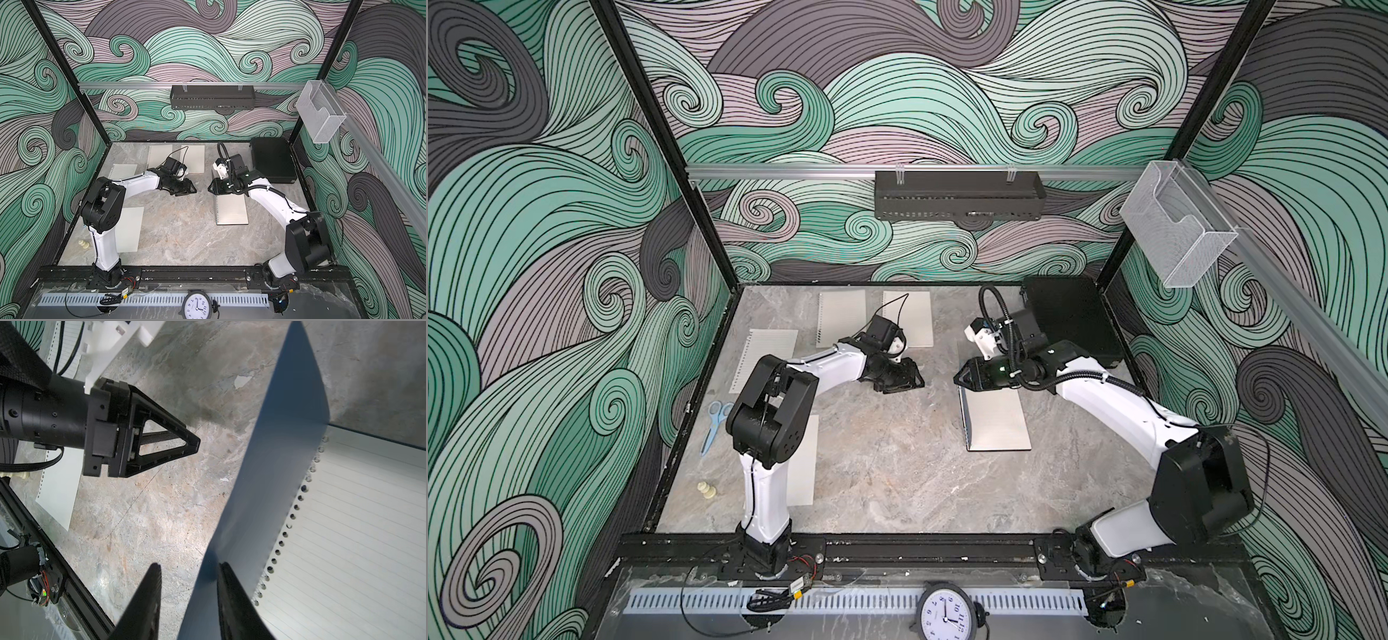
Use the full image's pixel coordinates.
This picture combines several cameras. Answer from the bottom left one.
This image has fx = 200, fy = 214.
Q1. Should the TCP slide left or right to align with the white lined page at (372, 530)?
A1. Right.

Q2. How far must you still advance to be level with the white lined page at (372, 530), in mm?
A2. Roughly 70 millimeters.

